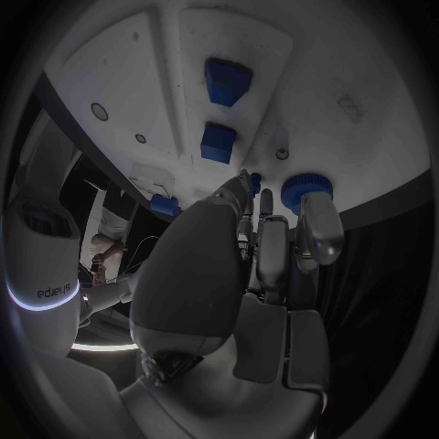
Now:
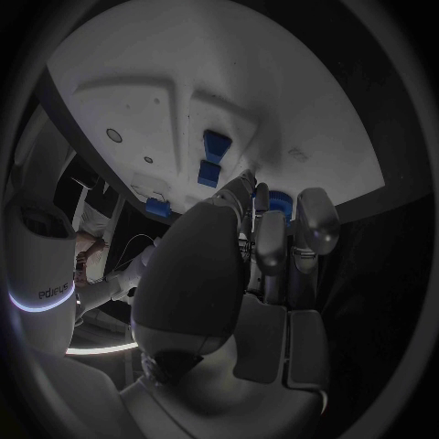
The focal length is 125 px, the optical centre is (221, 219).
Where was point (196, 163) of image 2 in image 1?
[198, 128]
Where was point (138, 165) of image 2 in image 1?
[133, 149]
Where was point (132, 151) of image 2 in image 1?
[121, 130]
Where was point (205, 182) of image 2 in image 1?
[212, 154]
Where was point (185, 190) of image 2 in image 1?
[192, 181]
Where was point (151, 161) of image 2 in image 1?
[144, 140]
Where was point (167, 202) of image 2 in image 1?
[174, 199]
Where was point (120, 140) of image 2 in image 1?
[106, 117]
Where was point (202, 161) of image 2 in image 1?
[207, 124]
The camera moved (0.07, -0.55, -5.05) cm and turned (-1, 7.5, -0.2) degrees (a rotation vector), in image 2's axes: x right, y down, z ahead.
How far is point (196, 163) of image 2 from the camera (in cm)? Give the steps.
Same point in image 1: (198, 128)
Lens distortion: too large to triangulate
Depth by eye ≈ 13.0 cm
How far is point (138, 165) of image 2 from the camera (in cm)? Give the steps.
Same point in image 1: (133, 149)
Lens distortion: too large to triangulate
Depth by eye ≈ 15.2 cm
